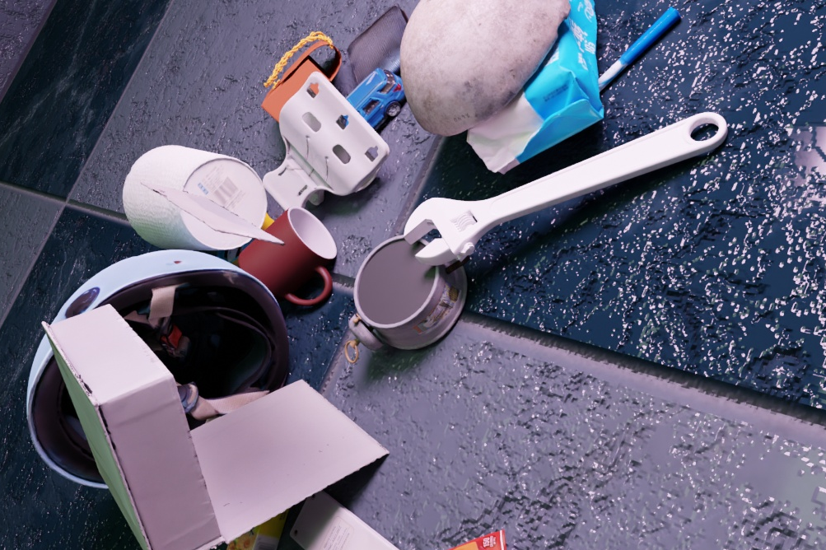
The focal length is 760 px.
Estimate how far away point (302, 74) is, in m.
0.907
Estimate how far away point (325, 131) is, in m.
0.809
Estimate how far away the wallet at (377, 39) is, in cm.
92.5
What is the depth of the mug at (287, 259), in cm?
83.4
